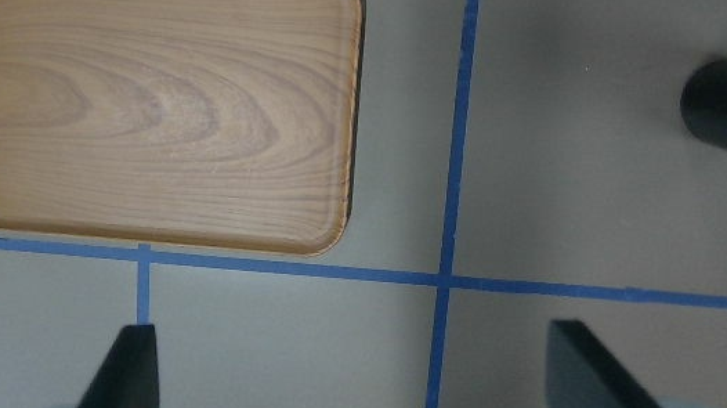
What's the along-axis gap between the gripper tips and the tray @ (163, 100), in centimetres? No need to be exact. Just the number.
Answer: 35
Test item: indicate whether the tray is located left or right of the gripper.
Answer: left
